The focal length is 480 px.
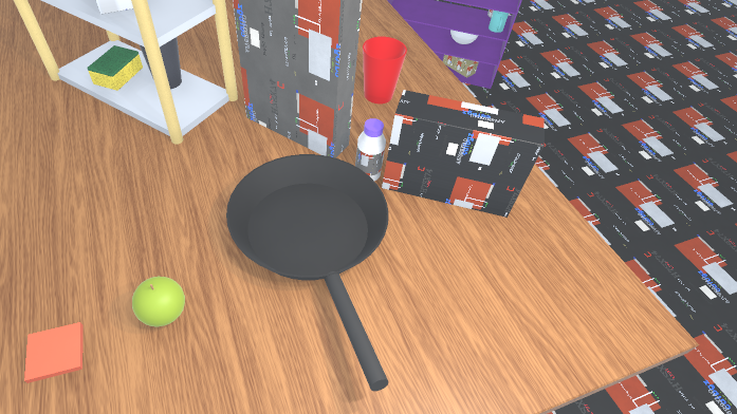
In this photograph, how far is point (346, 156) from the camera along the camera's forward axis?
0.86 m

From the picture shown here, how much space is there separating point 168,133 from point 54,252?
286 mm

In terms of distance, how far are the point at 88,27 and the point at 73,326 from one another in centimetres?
77.2

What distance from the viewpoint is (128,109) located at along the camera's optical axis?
34.04 inches

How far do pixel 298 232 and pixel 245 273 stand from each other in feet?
0.34

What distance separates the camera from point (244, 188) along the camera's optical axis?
28.96 inches

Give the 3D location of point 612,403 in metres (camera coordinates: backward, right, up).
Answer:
(-1.572, 0.777, -0.632)

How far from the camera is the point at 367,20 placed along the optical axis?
1.18 metres

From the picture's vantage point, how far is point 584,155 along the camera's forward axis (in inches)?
93.39

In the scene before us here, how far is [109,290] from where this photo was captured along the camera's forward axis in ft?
2.08

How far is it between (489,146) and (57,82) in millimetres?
831

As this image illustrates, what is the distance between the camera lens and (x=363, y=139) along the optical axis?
2.514ft

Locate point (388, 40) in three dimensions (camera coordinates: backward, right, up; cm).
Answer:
(-93.7, 3.6, 31.7)

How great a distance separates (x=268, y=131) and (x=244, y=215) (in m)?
0.22

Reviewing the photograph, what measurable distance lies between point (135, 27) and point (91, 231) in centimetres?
32.0

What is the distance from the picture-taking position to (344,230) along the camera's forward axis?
2.430 ft

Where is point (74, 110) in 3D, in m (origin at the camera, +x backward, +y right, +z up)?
(-0.869, -0.552, 0.182)

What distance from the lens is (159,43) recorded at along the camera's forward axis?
28.21 inches
